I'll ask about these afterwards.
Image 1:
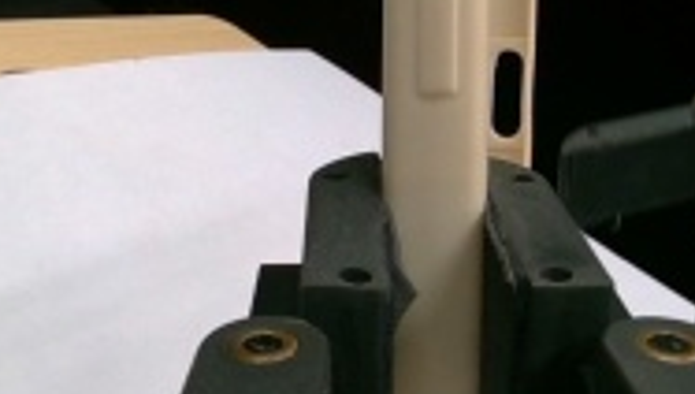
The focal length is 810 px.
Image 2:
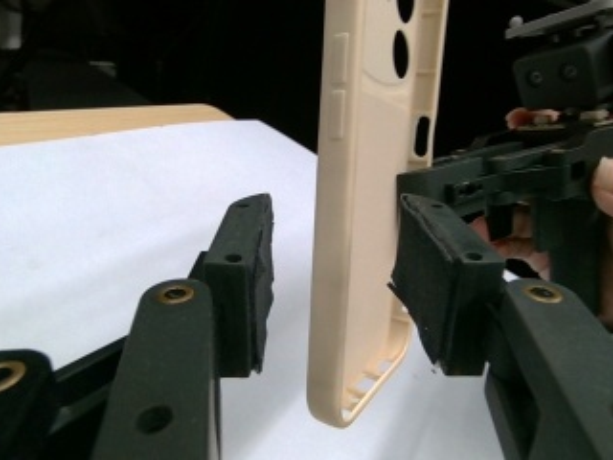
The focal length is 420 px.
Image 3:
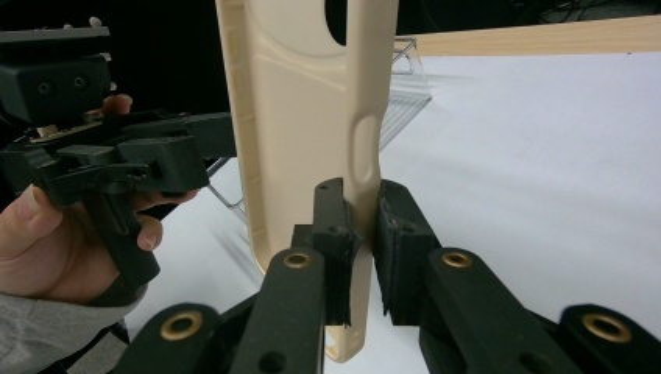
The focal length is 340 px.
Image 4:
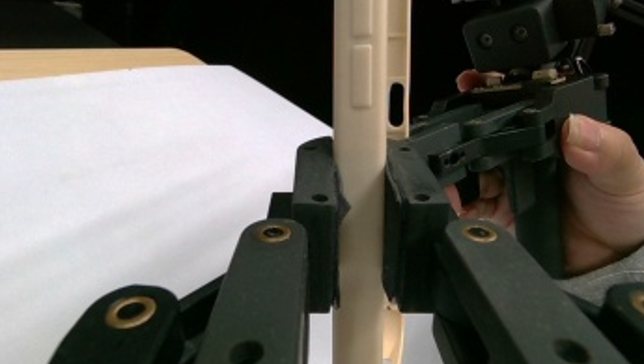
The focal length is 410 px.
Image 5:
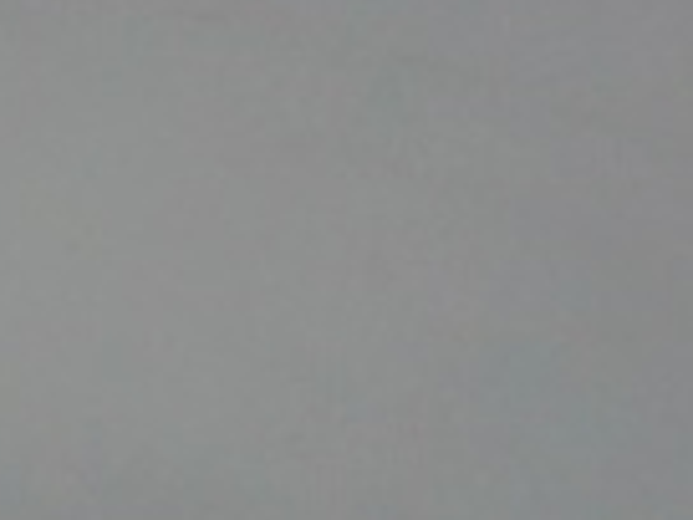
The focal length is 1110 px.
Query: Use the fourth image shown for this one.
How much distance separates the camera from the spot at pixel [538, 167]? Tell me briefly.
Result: 0.213 meters from the camera.
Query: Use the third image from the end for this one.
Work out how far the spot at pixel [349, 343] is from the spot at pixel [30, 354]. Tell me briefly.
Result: Straight line: 0.257 meters.
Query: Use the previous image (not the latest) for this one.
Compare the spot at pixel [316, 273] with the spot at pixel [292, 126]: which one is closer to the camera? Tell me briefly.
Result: Should be the spot at pixel [316, 273].
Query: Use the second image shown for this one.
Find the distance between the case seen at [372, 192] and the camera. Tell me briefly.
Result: The depth is 0.153 meters.
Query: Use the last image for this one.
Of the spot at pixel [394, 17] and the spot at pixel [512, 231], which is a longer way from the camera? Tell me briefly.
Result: The spot at pixel [394, 17] is deeper.
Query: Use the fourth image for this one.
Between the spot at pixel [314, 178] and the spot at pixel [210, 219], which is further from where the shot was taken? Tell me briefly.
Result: It would be the spot at pixel [210, 219].
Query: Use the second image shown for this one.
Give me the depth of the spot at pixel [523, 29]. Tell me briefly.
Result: I'd say 0.212 meters.
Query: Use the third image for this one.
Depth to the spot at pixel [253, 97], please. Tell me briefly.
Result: It's roughly 0.121 meters from the lens.
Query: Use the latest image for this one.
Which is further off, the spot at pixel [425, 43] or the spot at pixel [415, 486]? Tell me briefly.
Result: My answer is the spot at pixel [425, 43].
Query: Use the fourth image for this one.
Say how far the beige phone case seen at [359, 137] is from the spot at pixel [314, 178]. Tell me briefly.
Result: Looks like 0.015 meters.
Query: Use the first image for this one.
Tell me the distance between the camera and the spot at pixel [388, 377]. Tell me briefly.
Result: Around 0.088 meters.
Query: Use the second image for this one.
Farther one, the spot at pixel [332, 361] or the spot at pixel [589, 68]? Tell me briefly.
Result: That's the spot at pixel [589, 68].
